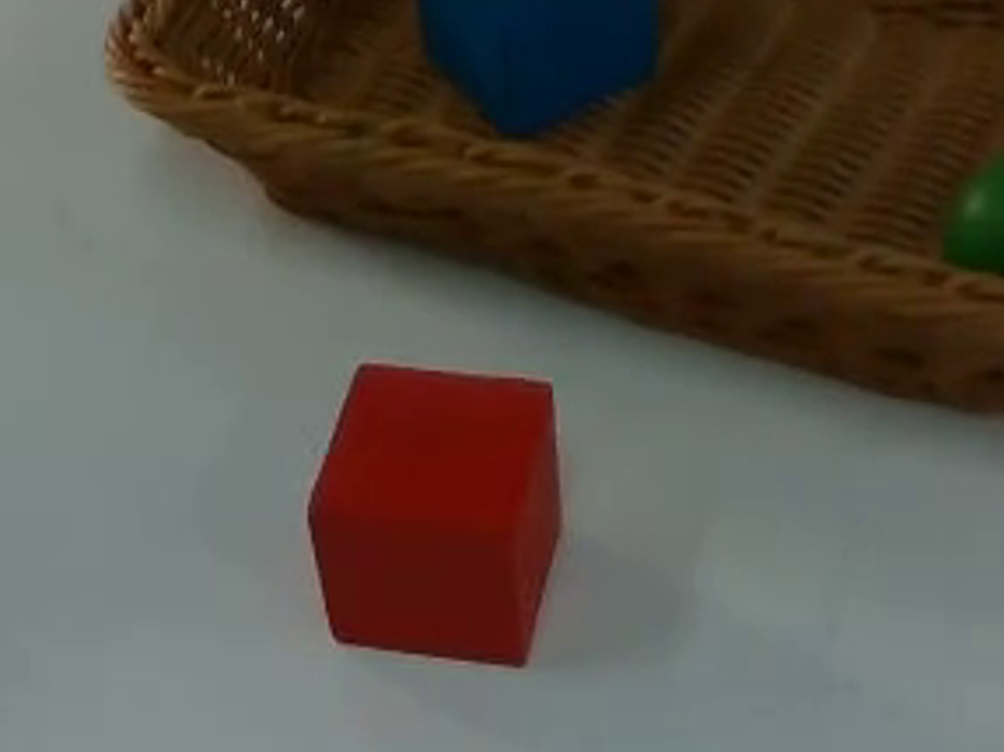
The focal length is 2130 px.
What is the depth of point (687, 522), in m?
0.522
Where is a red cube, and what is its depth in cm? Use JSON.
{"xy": [435, 512], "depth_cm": 46.6}
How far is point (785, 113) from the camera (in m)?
0.598
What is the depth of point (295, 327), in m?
0.586
